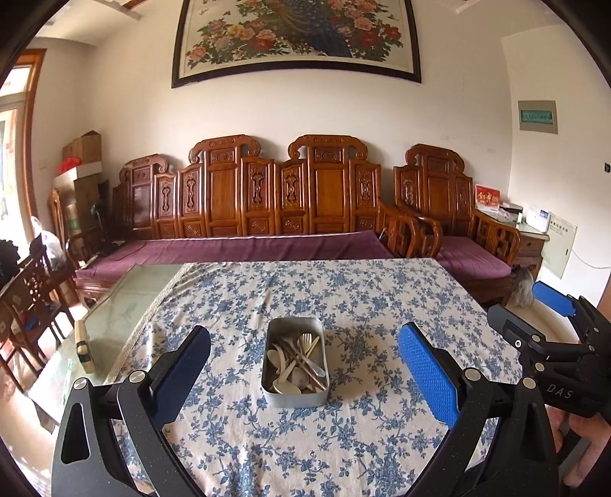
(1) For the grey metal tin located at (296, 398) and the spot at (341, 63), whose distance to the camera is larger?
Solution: The spot at (341, 63).
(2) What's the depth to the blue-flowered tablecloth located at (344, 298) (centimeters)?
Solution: Around 69.3cm.
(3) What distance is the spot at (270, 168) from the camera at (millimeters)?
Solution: Around 1438mm.
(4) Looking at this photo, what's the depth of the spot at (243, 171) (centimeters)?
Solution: Around 143.9cm.
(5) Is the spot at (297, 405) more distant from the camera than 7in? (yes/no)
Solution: Yes.
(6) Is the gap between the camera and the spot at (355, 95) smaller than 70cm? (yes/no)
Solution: No.
